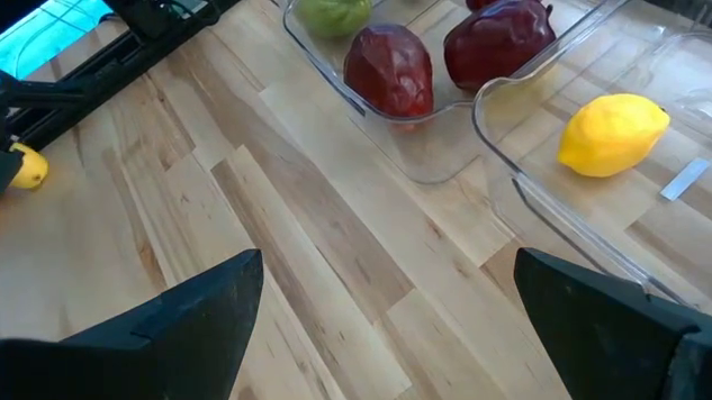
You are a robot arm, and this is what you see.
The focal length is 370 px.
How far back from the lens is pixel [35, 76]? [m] 0.570 metres
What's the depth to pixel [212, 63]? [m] 0.459 metres
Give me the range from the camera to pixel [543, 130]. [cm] 29.5 centimetres
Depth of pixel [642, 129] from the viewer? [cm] 22.7 centimetres
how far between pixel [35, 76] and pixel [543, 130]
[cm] 71.6 centimetres
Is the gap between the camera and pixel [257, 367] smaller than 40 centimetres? Yes
